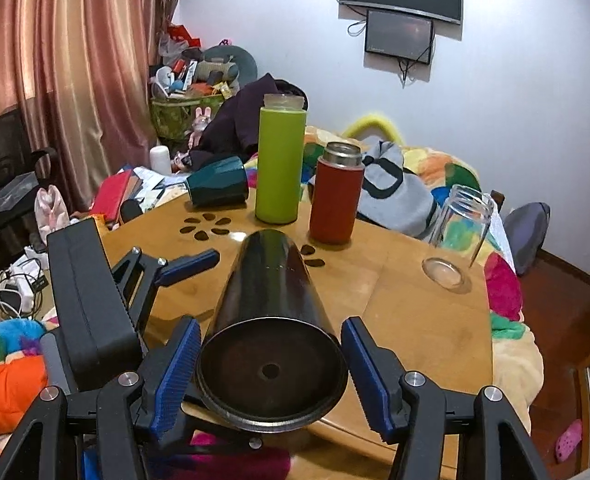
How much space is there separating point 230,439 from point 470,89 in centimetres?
187.4

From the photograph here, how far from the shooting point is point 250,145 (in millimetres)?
1007

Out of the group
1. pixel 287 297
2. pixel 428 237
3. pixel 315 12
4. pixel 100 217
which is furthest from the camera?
pixel 315 12

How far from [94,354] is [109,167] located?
192.3 centimetres

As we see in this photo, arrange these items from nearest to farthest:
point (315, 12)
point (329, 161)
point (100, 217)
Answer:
point (329, 161) → point (100, 217) → point (315, 12)

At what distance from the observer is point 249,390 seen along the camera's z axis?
10.7 cm

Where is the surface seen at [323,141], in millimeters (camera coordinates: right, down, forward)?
(104, -346, 967)

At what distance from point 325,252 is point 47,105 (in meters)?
1.845

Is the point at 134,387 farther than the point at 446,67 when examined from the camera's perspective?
No

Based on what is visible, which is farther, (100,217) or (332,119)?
(332,119)

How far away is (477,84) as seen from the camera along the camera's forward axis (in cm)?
123.7

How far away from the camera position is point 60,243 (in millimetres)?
101

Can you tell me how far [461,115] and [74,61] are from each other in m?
2.348

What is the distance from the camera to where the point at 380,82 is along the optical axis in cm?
152.1

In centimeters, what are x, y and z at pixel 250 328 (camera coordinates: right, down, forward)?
(-1.7, 3.4, 10.5)

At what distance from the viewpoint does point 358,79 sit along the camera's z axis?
1565 mm

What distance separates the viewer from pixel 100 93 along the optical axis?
1.320 metres

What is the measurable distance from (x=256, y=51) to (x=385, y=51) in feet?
2.948

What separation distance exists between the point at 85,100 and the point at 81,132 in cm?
20.5

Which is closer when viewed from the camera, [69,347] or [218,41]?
[69,347]

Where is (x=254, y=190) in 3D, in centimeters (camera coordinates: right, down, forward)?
(-7.2, -8.9, 50.4)

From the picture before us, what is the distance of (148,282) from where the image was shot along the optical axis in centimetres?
19.0

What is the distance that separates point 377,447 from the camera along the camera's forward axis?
0.164m
